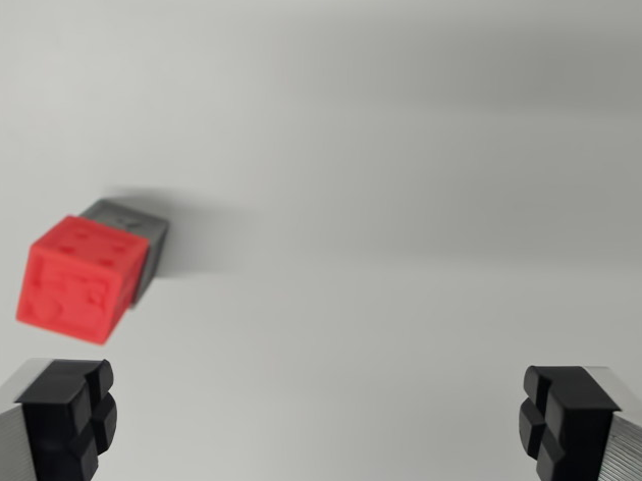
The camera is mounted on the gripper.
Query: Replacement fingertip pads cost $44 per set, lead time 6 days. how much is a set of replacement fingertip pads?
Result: $44 per set
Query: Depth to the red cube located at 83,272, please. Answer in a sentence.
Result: The red cube located at 83,272 is at a depth of 31.2 centimetres.
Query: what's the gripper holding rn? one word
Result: Nothing
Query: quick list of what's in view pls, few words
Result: Red cube, gray cube, black gripper fingers, pale surface
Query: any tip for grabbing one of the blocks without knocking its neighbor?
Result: Close the fingers slowly on opposite faces of one block, then lift straight up.
